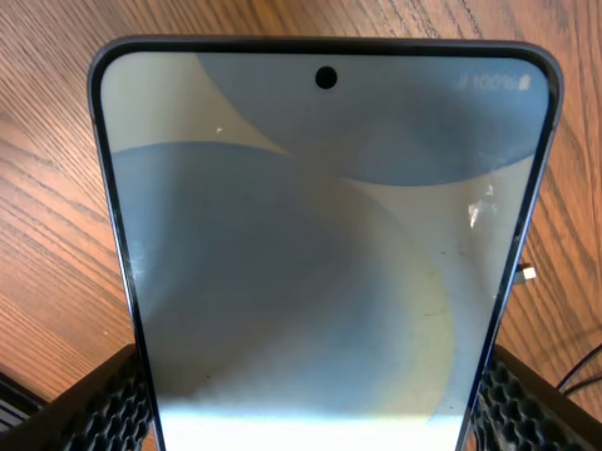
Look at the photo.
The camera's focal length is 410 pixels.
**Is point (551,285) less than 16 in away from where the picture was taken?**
Yes

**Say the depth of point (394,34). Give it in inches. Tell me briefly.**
Its depth is about 8.0 in.

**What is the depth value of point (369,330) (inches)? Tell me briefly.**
3.3 in or so.

